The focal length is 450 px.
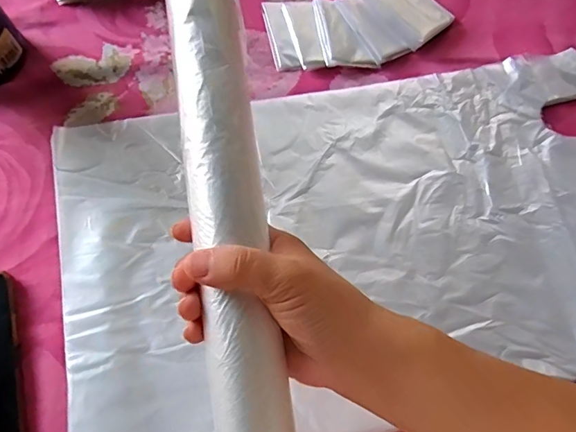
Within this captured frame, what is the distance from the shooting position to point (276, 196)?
15.68 inches

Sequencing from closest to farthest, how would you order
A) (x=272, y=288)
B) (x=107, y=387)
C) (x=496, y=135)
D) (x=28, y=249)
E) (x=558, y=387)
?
(x=272, y=288)
(x=558, y=387)
(x=107, y=387)
(x=28, y=249)
(x=496, y=135)

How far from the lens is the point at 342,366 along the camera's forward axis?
0.744 feet

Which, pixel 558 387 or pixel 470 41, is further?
pixel 470 41

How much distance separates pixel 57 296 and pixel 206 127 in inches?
9.04

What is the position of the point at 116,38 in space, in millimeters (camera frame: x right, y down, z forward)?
(-174, -181, 463)

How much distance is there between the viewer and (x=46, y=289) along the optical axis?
1.230 ft

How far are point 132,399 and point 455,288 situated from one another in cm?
27.0

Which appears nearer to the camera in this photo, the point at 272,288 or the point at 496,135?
the point at 272,288

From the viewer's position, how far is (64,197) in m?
0.391

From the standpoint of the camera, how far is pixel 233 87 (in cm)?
24.4

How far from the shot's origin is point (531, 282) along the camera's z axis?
14.82 inches

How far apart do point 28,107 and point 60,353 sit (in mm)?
235

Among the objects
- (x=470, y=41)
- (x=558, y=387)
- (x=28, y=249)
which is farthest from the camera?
(x=470, y=41)

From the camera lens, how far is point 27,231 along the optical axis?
1.296ft

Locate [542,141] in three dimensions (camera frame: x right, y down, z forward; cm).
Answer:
(24.8, -7.3, 42.3)

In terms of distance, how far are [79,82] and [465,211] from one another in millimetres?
387

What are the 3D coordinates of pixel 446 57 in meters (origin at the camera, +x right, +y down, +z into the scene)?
(0.170, -0.169, 0.469)

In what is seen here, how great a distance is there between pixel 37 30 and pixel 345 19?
317mm

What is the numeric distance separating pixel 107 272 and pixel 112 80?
0.641 feet

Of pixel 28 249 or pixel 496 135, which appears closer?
pixel 28 249

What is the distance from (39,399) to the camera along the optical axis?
0.340 metres

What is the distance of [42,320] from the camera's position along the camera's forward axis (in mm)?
364
